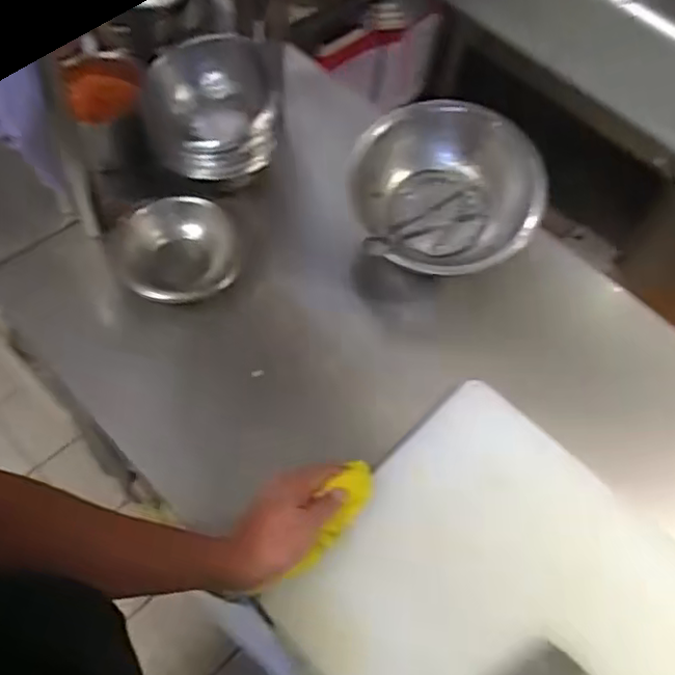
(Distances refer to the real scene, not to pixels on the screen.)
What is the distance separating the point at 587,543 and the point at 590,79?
1.925 ft

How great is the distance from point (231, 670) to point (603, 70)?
4.423ft

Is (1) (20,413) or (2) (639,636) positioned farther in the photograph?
(1) (20,413)

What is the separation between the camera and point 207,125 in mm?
805

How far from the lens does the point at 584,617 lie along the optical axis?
0.67 metres

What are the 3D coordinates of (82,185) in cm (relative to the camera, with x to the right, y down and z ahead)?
(-30.2, -18.0, 81.0)

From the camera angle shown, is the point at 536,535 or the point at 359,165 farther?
the point at 359,165

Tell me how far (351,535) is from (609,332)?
42.0cm

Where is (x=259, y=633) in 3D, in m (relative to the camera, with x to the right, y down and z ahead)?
(-0.121, 0.458, 1.059)

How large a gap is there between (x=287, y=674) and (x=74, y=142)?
2.709 feet

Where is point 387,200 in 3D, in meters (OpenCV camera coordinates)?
(0.064, -0.174, 0.871)

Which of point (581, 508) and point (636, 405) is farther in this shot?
point (636, 405)

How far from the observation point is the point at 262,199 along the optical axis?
0.84 meters

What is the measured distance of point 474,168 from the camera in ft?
2.81

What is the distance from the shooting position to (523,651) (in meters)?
0.66

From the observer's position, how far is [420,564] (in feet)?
2.37

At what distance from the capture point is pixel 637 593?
2.184 feet

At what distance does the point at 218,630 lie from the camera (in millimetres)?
1312

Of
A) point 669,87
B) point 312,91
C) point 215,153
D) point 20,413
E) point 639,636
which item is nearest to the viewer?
point 669,87

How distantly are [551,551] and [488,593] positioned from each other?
0.08 m

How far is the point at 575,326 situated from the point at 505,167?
222 mm

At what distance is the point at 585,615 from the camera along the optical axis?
0.67 meters

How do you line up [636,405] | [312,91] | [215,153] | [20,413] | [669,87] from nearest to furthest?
[669,87] < [215,153] < [636,405] < [312,91] < [20,413]
